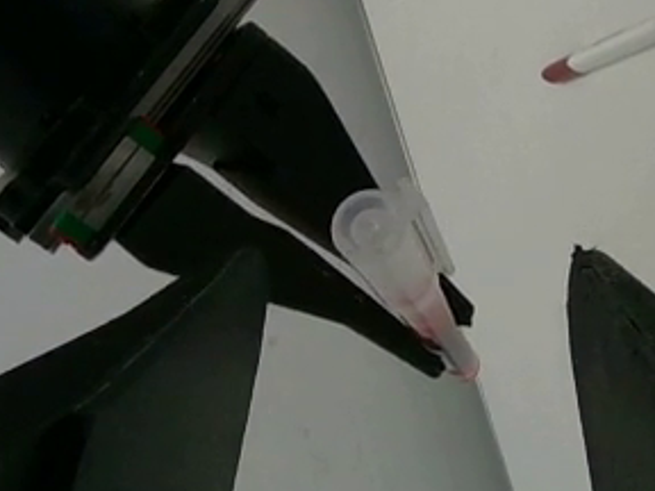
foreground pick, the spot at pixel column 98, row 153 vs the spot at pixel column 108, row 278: spot at pixel column 98, row 153
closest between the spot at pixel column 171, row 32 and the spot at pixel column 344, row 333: spot at pixel column 171, row 32
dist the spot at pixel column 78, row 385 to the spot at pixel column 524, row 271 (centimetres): 52.0
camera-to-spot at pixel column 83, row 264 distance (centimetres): 74.6
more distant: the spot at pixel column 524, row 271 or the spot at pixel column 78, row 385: spot at pixel column 524, row 271
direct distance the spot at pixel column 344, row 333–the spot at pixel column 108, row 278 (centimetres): 19.6
